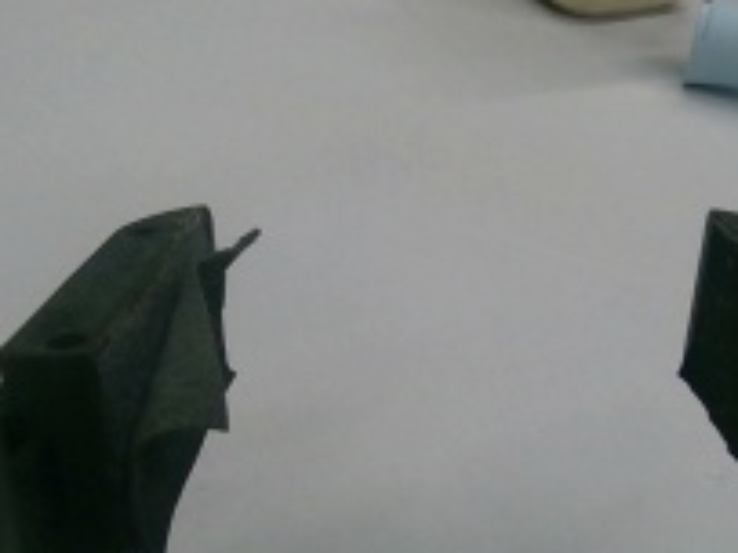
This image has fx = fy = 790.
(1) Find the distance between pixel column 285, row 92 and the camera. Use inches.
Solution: 10.6 in.
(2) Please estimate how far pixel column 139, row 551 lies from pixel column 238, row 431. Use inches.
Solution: 3.1 in.
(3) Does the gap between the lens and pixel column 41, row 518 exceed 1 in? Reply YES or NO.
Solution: YES.
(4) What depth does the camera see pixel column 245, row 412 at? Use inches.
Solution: 6.6 in.
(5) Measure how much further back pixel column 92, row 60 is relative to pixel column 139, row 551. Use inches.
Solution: 7.6 in.
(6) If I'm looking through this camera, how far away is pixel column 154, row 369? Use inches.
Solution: 3.5 in.
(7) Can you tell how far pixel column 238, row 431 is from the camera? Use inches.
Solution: 6.4 in.
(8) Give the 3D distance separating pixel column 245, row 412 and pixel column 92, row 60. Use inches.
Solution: 6.4 in.
